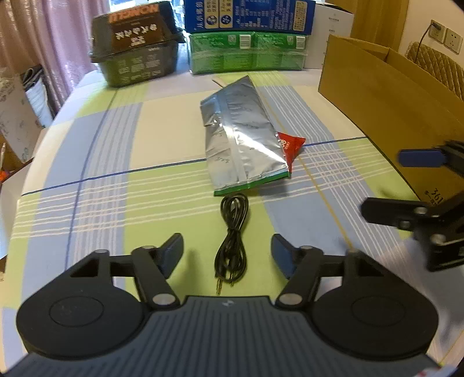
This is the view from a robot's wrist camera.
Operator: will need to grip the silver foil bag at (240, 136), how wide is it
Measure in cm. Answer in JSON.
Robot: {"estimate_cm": 8}
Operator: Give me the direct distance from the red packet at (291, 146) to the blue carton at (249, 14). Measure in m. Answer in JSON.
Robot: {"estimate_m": 0.30}
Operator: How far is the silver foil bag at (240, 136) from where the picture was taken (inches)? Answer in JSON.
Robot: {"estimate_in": 9}
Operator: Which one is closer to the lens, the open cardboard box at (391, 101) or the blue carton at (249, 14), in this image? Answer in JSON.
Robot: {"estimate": "open cardboard box"}
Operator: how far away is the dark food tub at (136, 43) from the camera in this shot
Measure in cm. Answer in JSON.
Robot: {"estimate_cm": 32}
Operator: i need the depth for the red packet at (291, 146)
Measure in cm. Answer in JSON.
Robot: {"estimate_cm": 25}
